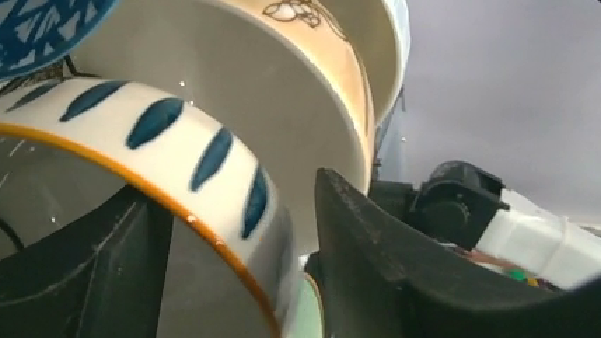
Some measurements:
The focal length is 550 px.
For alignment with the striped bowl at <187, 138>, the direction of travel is left.
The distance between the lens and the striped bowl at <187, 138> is 129 millimetres.
